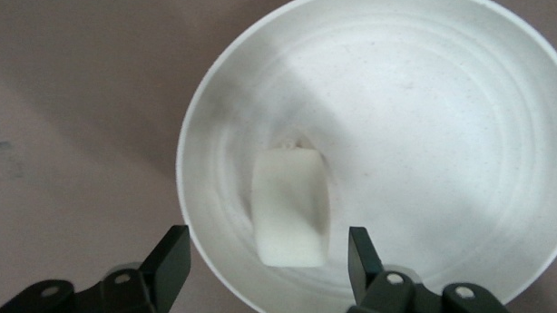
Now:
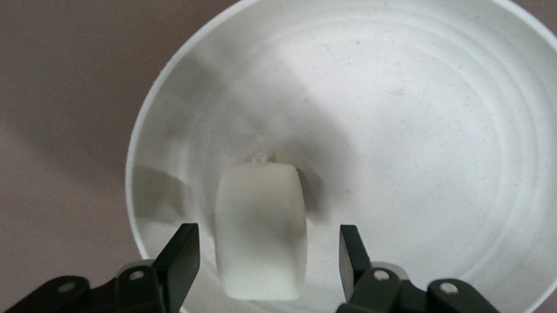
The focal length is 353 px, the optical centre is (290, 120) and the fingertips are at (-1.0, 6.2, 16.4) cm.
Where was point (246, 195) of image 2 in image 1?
[278, 173]
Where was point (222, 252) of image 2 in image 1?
[258, 222]
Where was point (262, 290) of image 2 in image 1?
[291, 259]
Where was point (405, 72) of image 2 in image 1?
[414, 68]
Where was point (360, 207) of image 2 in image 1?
[376, 188]
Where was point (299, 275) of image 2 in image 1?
[324, 244]
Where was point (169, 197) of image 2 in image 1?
[211, 177]
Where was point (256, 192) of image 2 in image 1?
[287, 171]
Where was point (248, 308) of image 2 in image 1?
[278, 274]
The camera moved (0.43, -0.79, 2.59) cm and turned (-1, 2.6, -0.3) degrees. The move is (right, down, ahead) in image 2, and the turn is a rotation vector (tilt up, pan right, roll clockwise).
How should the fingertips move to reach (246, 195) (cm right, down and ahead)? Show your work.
Same point in image 1: (278, 173)
Lens distortion: small
Without the rotation = (278, 173) rotated by (1, -2.6, 0.3) degrees = (262, 167)
Disparity in y = 167 − 195 = -28 px
Pixels from centre = 167 − 120 = 47 px
Depth = (focal length × move down − pixels from centre × move ahead) / disparity = (353 × (-0.79) − 47 × 2.59) / (-28) = (-278.87 − 121.73) / (-28) = -400.6 / (-28) = 14.3 cm
Right of the camera = (x − centre x) × depth / focal length = (246 − 290) × 14.3 / 353 = -1.8 cm
Down from the camera = (y − centre y) × depth / focal length = (195 − 120) × 14.3 / 353 = 3.0 cm
From the fingertips = (right, down, depth) − fingertips = (-1.8, 3.0, 14.3) − (-1.0, 6.2, 16.4) = (-0.8, -3.2, -2.1) cm
Between the fingers? no
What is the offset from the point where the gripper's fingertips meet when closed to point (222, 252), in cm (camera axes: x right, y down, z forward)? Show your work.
Same point in image 1: (258, 222)
Lens distortion: small
Without the rotation = (258, 222) rotated by (1, -2.6, 0.3) degrees = (241, 216)
Disparity in y = 216 − 252 = -36 px
Pixels from centre = 216 − 120 = 96 px
Depth = (focal length × move down − pixels from centre × move ahead) / disparity = (353 × (-0.79) − 96 × 2.59) / (-36) = (-278.87 − 248.64) / (-36) = -527.51 / (-36) = 14.7 cm
Right of the camera = (x − centre x) × depth / focal length = (222 − 290) × 14.7 / 353 = -2.8 cm
Down from the camera = (y − centre y) × depth / focal length = (252 − 120) × 14.7 / 353 = 5.5 cm
From the fingertips = (right, down, depth) − fingertips = (-2.8, 5.5, 14.7) − (-1.0, 6.2, 16.4) = (-1.8, -0.7, -1.7) cm
Between the fingers? yes
